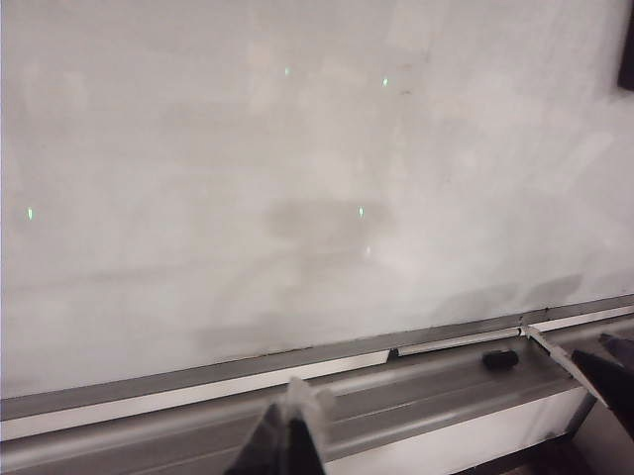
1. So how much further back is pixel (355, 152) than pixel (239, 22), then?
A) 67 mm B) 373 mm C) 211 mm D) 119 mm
A) 67 mm
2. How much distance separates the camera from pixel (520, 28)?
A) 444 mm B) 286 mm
B) 286 mm
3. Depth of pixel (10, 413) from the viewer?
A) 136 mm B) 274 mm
B) 274 mm
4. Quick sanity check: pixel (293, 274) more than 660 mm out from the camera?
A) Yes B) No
B) No
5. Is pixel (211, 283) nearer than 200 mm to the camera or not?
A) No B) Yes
A) No
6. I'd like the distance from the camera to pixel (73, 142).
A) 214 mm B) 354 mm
A) 214 mm
